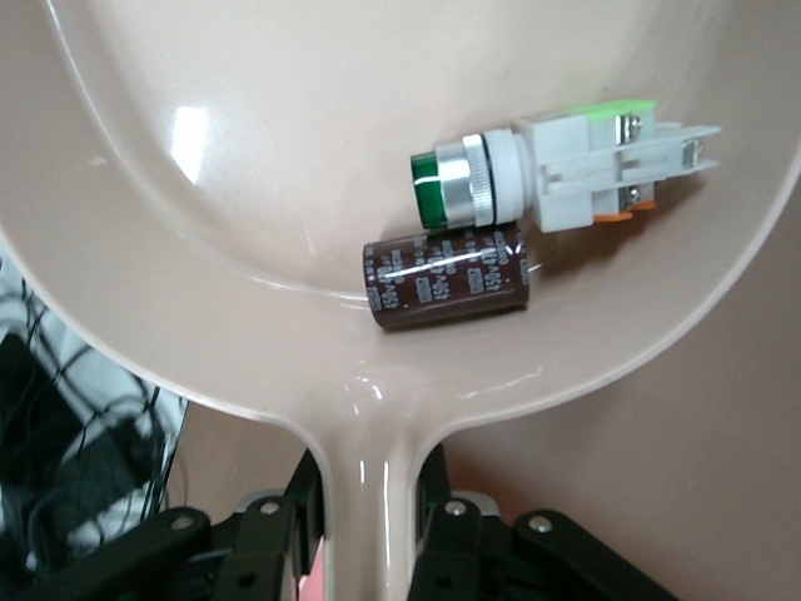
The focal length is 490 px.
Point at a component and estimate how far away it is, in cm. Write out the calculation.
Position in the image: (563, 168)
Opposite edges: (416, 200), (700, 143)
Apparent size = sqrt((700 - 416)**2 + (200 - 143)**2) = 290 px
Real size ~ 8.3 cm
Depth = focal length * real size / apparent size = 490 * 8.3 / 290 = 14.0 cm
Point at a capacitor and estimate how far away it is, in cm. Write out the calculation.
Position in the image: (447, 277)
Opposite edges: (365, 290), (527, 260)
Apparent size = sqrt((527 - 365)**2 + (290 - 260)**2) = 165 px
Real size ~ 5.5 cm
Depth = focal length * real size / apparent size = 490 * 5.5 / 165 = 16.3 cm
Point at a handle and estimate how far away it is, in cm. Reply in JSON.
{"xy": [371, 475], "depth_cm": 13.4}
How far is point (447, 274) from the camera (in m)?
0.164
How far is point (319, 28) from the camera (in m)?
0.159
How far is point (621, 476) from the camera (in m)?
0.399
